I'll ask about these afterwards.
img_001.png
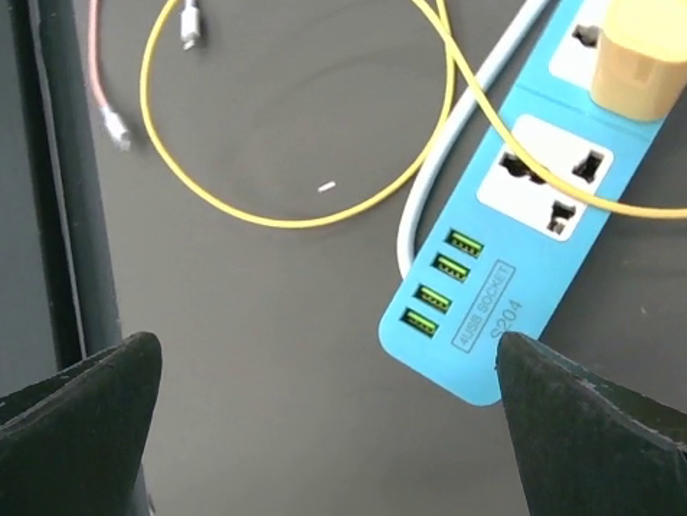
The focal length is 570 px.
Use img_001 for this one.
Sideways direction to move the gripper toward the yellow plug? right
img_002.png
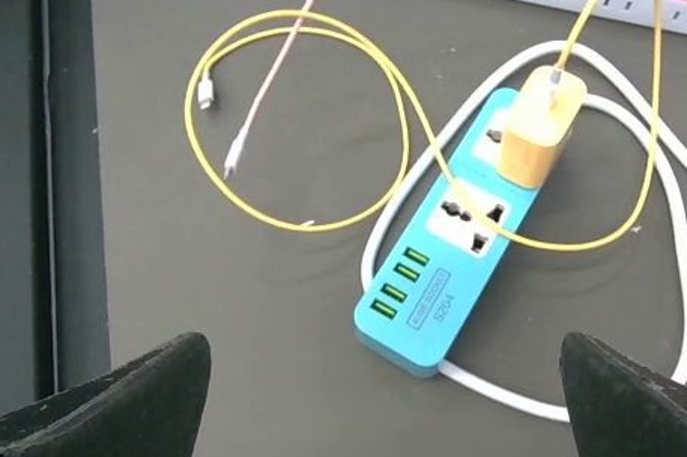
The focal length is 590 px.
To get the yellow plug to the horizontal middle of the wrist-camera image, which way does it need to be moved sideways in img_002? left
